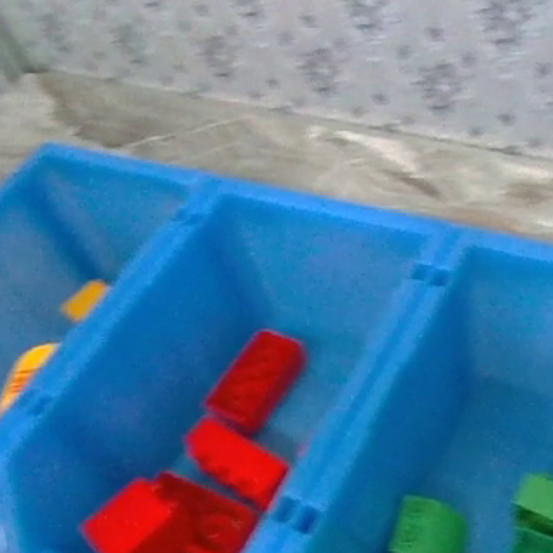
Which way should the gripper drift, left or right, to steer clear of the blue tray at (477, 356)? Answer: left
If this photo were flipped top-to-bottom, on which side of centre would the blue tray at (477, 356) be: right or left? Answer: right
